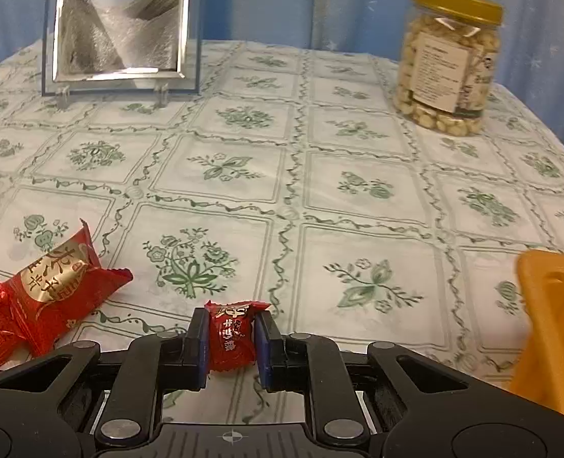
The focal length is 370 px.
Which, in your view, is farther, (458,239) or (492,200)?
(492,200)

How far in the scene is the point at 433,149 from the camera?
1.020 feet

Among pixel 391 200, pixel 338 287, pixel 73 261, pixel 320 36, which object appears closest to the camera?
pixel 73 261

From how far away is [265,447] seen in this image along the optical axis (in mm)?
54

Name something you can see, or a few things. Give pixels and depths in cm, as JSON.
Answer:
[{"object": "small red candy", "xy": [231, 334], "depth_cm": 12.9}, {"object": "large red packet", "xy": [45, 301], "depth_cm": 14.2}]

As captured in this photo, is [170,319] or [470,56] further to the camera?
[470,56]

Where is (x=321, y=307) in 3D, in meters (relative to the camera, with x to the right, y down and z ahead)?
(0.020, 0.038, 0.185)

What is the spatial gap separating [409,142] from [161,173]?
0.682 ft

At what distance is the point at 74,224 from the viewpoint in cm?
20.9

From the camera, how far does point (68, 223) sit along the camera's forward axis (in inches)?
8.25

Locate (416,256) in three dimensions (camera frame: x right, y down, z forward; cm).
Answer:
(7.9, 1.6, 21.5)

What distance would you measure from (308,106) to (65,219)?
242mm

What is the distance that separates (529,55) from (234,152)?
644mm

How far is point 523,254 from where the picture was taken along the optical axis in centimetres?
13.3

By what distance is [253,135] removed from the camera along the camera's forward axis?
0.986 feet

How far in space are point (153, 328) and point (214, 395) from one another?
44mm

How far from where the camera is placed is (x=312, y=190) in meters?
0.25

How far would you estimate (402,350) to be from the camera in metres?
0.09
